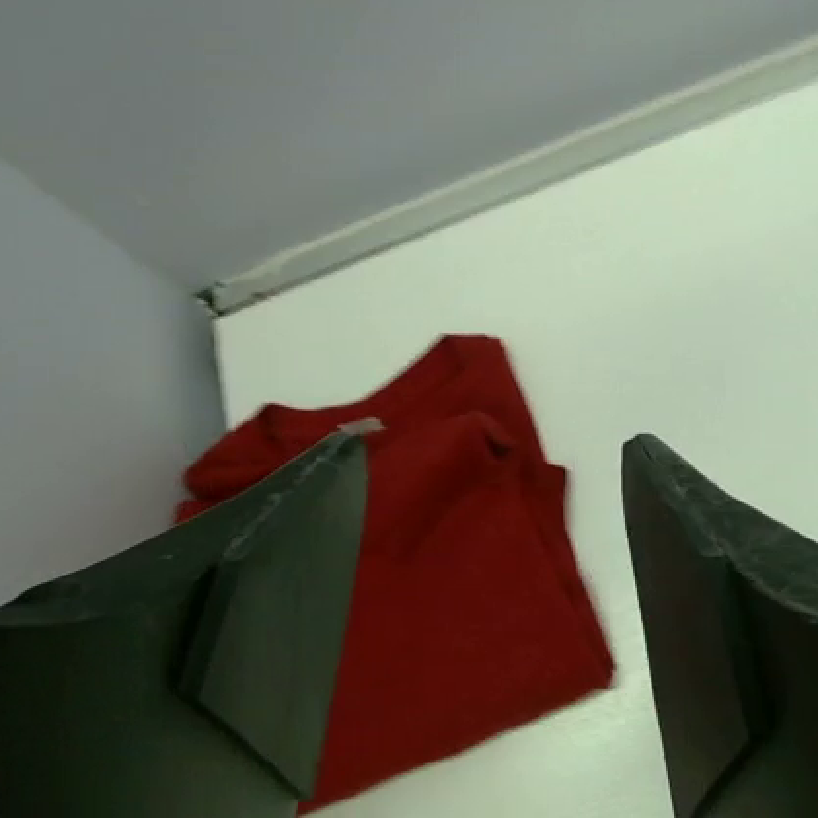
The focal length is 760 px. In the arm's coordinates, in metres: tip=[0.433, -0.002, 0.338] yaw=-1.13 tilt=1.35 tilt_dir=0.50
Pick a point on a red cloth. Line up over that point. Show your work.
Red cloth: pixel (474, 637)
Spot straight below the gripper: (650, 633)
Offset right in the image ≈ -0.098 m
Offset up in the image ≈ -0.002 m
Image right, in the arm's axes = (cos(yaw), sin(yaw)) = (cos(-1.13), sin(-1.13)) = (0.427, -0.904)
Image up, in the arm's axes = (-sin(yaw), cos(yaw)) = (0.904, 0.427)
Move = offset right × image right + offset up × image up = -0.098 × (0.427, -0.904) + (-0.002) × (0.904, 0.427) = (-0.044, 0.088) m
Goal = tip + move = (0.433, -0.002) + (-0.044, 0.088) = (0.389, 0.086) m
Length of the move = √((-0.044)² + 0.088²) = 0.098 m
Already lined up (within 0.02 m)? 0.098 ≥ 0.02, so no
